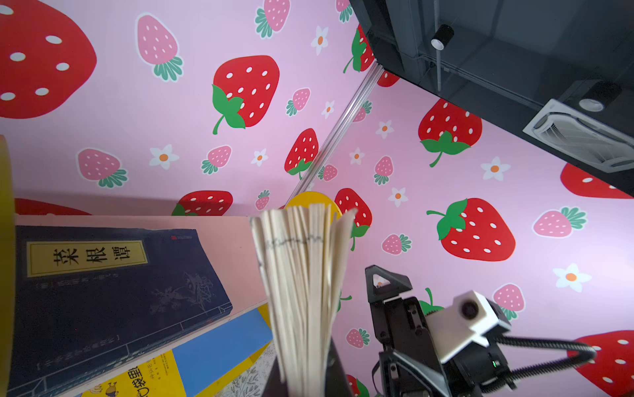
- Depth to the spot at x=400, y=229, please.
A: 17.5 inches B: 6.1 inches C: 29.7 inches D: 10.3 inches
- C
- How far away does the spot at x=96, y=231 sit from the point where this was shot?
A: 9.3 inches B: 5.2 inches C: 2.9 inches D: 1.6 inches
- A
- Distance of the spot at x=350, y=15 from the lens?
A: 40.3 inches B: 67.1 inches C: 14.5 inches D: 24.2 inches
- D
